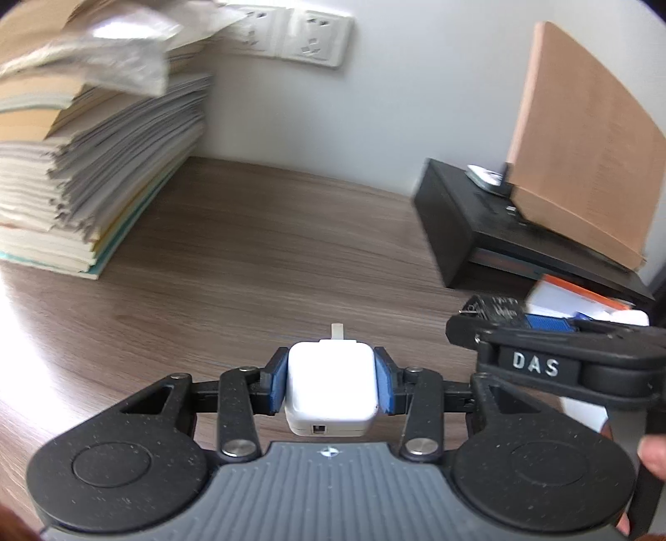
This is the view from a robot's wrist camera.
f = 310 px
Q1. Which is closer to where the photo was taken from, point [131, 160] or point [557, 313]?
A1. point [131, 160]

Q2. Which is closer to where the photo was taken from, point [87, 261] or point [361, 158]?
A2. point [87, 261]

Q3. Which is closer to where the photo was taken from, point [452, 109] or point [175, 224]?
A3. point [175, 224]

Q4. camera to point [371, 148] distance pls
No need to be exact.
A4. 17 inches

